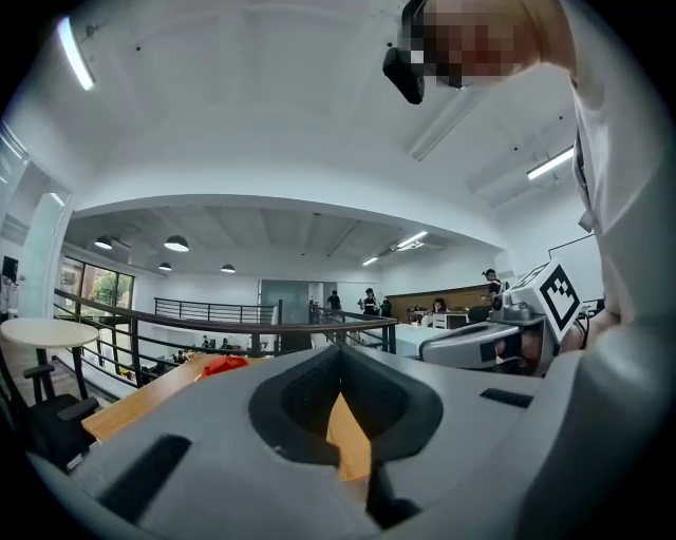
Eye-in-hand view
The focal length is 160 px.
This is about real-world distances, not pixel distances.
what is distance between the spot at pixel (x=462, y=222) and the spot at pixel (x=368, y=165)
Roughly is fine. 1.9 metres
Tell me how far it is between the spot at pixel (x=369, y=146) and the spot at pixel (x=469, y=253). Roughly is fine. 4.2 metres
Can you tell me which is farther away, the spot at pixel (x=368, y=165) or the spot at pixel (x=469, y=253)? the spot at pixel (x=469, y=253)
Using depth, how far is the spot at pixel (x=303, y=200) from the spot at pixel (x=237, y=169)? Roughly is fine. 0.8 metres
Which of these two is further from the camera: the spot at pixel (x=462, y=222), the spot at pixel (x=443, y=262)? the spot at pixel (x=443, y=262)
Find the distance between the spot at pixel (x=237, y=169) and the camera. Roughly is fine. 1.4 metres
